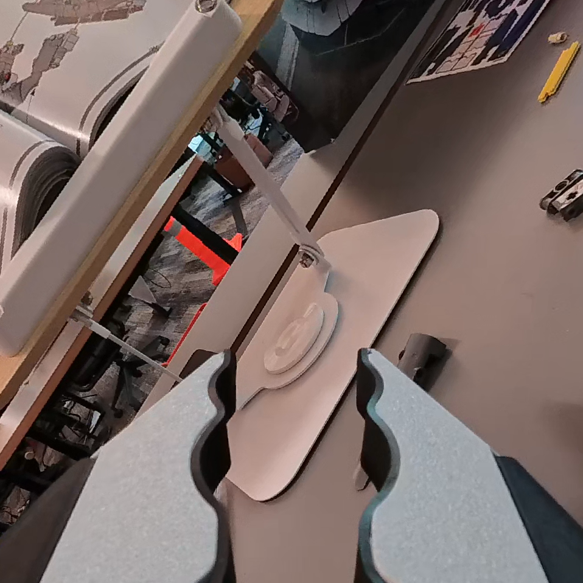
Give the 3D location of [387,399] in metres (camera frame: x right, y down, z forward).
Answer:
(0.022, 0.025, 0.107)

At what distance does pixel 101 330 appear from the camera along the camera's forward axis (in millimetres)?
291

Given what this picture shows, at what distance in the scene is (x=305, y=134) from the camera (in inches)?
26.00

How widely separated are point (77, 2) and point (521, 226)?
0.27m

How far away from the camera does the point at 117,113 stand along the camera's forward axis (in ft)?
0.88

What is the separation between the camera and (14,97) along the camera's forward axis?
0.29 m

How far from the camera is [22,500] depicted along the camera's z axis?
3726 millimetres

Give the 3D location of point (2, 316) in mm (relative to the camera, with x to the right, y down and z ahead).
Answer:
(-139, 16, 240)

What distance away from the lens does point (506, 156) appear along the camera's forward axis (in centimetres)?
33.1

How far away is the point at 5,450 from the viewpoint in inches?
58.09

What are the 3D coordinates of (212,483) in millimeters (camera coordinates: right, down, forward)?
(-17, 42, 98)

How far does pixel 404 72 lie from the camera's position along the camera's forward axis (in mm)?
583

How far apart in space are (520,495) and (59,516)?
78mm

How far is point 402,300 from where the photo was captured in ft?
1.03
